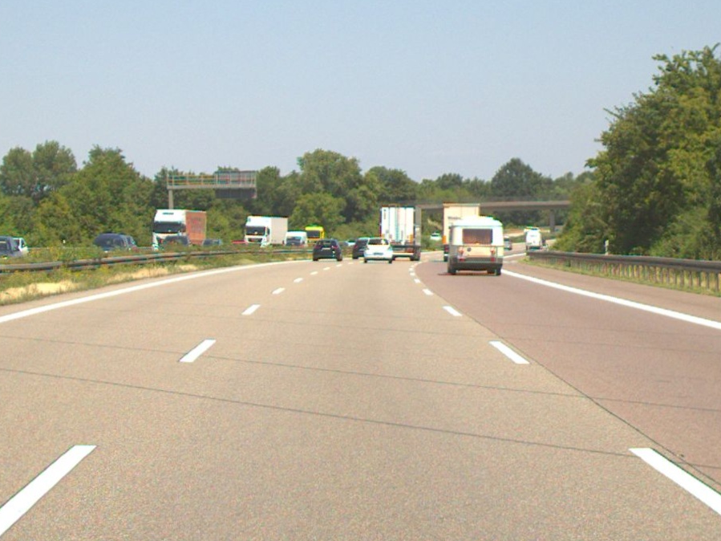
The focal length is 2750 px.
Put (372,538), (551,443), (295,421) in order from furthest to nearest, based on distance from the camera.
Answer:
(295,421)
(551,443)
(372,538)

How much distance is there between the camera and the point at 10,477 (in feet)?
54.7

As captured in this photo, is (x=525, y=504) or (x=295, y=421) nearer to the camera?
(x=525, y=504)

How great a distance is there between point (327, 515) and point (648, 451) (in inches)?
180

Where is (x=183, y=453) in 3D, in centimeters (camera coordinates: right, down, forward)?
(-118, 121, 1834)

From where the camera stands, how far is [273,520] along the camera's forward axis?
47.0 feet

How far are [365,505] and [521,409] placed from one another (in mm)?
7957

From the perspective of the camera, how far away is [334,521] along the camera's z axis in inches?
565

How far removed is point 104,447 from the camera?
18864mm

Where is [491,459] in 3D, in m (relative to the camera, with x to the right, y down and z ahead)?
(0.86, 1.24, 18.12)

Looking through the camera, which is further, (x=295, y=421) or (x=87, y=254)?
(x=87, y=254)

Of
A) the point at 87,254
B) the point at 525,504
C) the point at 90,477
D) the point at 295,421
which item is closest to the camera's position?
the point at 525,504

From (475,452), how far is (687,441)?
72.0 inches

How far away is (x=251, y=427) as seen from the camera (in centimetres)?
2076

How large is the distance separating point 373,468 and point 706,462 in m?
2.20

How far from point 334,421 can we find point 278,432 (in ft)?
4.07

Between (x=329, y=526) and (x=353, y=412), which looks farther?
(x=353, y=412)

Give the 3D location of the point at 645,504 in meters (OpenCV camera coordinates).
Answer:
(1.57, 1.28, 15.15)

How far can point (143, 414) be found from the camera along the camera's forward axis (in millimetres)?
22004

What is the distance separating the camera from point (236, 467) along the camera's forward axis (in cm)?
1742

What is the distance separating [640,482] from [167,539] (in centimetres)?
397

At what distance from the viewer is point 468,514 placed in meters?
14.6

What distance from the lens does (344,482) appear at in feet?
53.5
